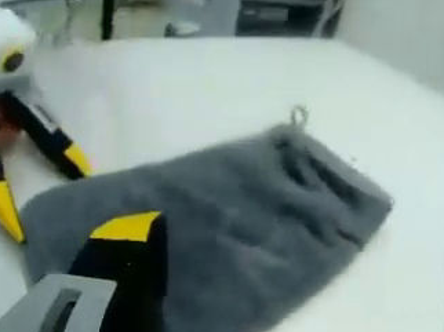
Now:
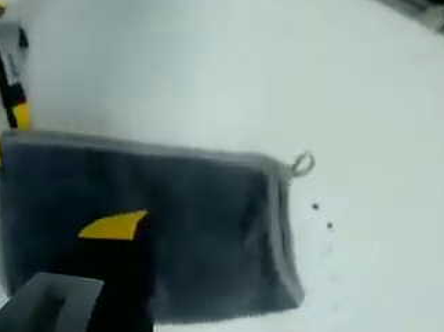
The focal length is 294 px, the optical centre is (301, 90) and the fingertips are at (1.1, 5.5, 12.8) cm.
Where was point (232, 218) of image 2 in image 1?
[280, 171]
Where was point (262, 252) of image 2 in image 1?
[327, 179]
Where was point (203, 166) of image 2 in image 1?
[223, 149]
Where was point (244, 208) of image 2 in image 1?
[283, 160]
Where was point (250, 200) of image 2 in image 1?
[284, 153]
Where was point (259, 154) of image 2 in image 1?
[263, 127]
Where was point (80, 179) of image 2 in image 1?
[118, 201]
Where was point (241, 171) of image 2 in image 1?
[259, 141]
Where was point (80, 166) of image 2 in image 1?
[112, 189]
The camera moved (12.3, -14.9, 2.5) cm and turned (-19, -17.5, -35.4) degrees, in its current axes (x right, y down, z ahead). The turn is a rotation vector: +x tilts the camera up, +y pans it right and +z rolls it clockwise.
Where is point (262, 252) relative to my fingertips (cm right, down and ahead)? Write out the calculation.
Same point in image 1: (327, 179)
Lens distortion: too large to triangulate
Depth by eye ≈ 27.4 cm
Right of the camera ≈ -4.1 cm
Down from the camera ≈ 17.2 cm
From the fingertips = (right, down, depth) - fingertips = (-4.1, 17.2, 27.4) - (1.1, 5.5, 12.8) = (-5.2, 11.7, 14.6) cm
Between the fingers? no
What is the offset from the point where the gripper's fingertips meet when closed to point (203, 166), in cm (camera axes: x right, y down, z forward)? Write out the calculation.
Same point in image 1: (223, 149)
Lens distortion: small
Corrected for the turn = (223, 149) rotated by (19, 17.5, 35.4) degrees = (320, 28)
Disparity in y = 28 - 166 = -138 px
Pixels from centre = 28 - 90 = -62 px
Depth = (focal length × move down - pixels from centre × move ahead) / disparity = (294 × (-14.9) - (-62) × 2.5) / (-138) = (-4380.6 - (-155)) / (-138) = -4225.6 / (-138) = 30.6 cm
Right of the camera ≈ -10.9 cm
Down from the camera ≈ 8.4 cm
From the fingertips = (right, down, depth) - fingertips = (-10.9, 8.4, 30.6) - (1.1, 5.5, 12.8) = (-12.0, 2.9, 17.8) cm
Between the fingers? no
